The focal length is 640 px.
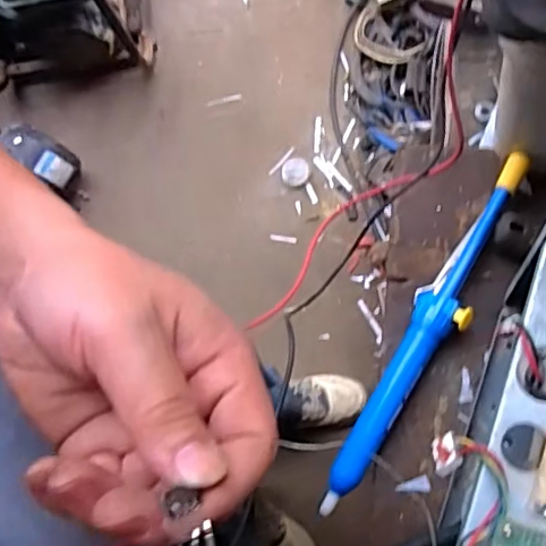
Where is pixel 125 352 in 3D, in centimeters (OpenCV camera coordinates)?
(-4.4, 2.5, 20.8)

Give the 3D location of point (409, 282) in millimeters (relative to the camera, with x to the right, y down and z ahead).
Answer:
(115, 8, 512)

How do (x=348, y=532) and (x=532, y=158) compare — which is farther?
(x=348, y=532)

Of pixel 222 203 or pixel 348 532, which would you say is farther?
pixel 222 203

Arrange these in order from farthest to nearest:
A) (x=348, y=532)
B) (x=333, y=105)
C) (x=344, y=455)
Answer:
1. (x=333, y=105)
2. (x=348, y=532)
3. (x=344, y=455)

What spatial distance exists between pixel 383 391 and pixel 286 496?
0.783 metres

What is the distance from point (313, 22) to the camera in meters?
1.478

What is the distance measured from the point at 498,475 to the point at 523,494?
0.016 metres

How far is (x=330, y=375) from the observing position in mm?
1228

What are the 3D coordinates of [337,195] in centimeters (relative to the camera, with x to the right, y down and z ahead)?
(14.4, -16.3, 134.3)

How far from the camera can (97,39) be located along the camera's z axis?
1.380 meters

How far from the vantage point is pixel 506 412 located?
309 millimetres

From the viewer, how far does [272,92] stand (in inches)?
56.87

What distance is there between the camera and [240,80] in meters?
1.469

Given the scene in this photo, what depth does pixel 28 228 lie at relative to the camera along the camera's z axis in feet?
0.827

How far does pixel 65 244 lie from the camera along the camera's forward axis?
243 mm

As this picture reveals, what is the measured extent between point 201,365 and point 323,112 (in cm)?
124.6

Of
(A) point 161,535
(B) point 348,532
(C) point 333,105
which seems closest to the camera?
(A) point 161,535

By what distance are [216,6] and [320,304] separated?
74.7 centimetres

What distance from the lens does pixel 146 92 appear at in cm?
150.6

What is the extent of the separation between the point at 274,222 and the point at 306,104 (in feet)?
0.902

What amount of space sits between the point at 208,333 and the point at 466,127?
39.4 centimetres
